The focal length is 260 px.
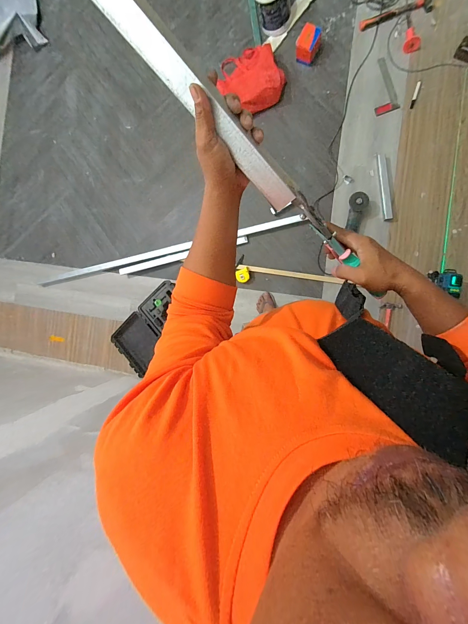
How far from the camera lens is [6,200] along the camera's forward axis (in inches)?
71.17

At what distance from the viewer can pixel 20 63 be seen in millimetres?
1655

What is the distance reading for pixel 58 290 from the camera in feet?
5.838

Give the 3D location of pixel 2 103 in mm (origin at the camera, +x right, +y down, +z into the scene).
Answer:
(-1542, -1411, 1725)

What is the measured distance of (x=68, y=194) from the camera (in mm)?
1681

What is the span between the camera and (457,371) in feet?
1.102

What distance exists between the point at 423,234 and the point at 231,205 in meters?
1.298

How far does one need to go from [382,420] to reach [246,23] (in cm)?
205.0

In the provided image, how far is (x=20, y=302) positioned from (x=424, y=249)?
248.7 cm

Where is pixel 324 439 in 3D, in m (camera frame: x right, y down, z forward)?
(0.068, 0.093, 0.196)

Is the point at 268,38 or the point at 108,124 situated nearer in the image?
the point at 268,38

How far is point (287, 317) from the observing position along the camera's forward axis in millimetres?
417

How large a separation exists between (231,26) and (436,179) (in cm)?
144.3

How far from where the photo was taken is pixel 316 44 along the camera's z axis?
45.80 inches

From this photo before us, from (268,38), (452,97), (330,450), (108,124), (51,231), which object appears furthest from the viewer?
(51,231)

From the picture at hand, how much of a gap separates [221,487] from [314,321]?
261 millimetres

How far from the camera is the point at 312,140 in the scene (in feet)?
4.180

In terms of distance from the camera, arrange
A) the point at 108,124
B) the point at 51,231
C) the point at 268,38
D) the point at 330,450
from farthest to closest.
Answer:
the point at 51,231 → the point at 108,124 → the point at 268,38 → the point at 330,450

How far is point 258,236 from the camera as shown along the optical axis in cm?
142.2

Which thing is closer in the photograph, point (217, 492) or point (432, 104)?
point (217, 492)

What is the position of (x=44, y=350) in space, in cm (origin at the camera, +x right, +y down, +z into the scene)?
(-120.4, 23.0, 180.1)

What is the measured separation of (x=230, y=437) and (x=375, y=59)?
185.2 cm

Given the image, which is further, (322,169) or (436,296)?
(322,169)
